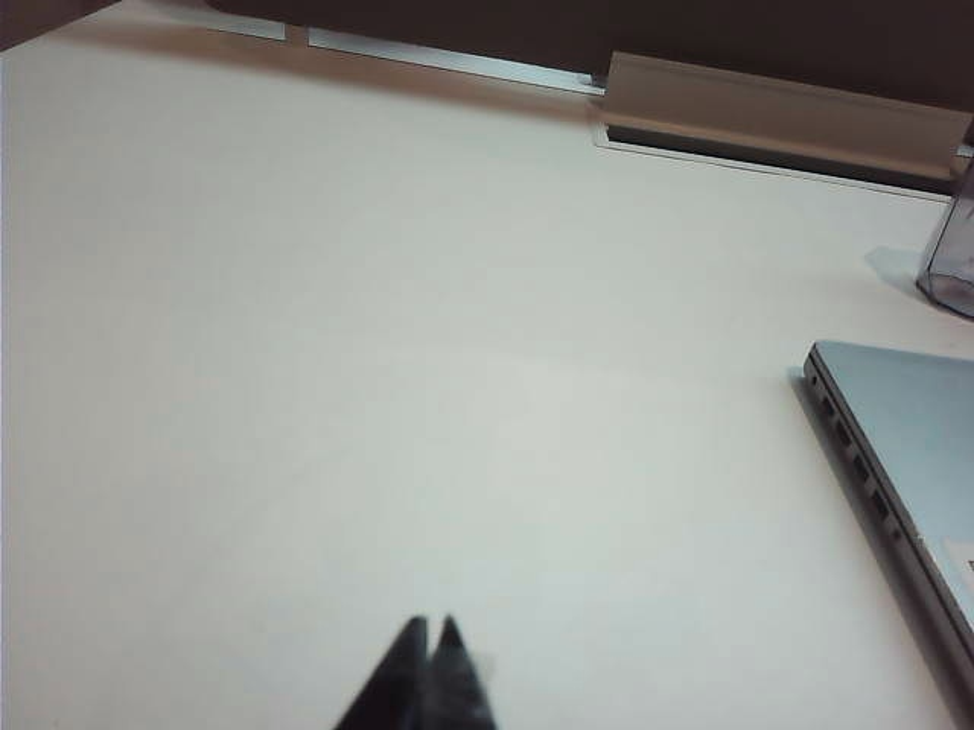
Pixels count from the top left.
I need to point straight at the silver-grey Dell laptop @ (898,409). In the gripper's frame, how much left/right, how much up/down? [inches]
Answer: Go 7.6 inches right and 3.7 inches down.
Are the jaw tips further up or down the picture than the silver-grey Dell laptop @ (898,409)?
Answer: The jaw tips are further down in the picture.
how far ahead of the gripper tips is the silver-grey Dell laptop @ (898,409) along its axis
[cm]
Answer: I'd say 21.0 centimeters.
